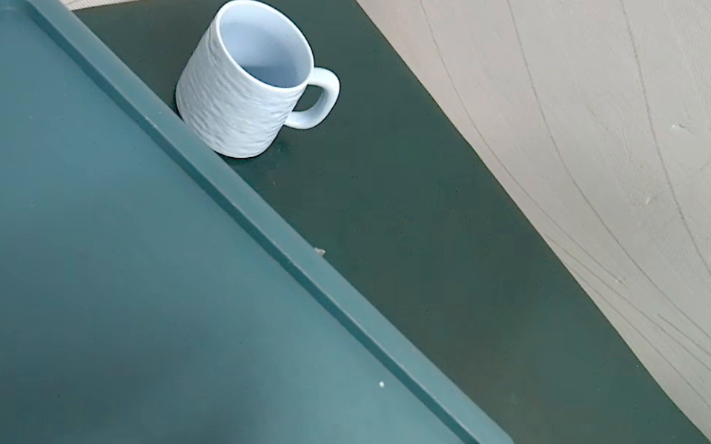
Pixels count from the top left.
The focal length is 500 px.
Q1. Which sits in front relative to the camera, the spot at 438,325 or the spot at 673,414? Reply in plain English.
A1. It's the spot at 438,325.

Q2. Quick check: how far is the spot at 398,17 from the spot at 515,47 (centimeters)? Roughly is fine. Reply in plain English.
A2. Approximately 15 centimetres.

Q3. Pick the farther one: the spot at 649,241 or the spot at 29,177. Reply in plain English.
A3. The spot at 649,241 lies farther out.

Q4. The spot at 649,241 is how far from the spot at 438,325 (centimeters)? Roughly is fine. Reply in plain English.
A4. 30 centimetres or so.

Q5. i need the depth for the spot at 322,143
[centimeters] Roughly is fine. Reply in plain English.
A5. Its depth is about 51 centimetres.

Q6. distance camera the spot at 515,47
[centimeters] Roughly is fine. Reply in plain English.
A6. The camera is 65 centimetres from the spot at 515,47.

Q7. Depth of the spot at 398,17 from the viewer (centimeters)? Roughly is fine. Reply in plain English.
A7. 70 centimetres.

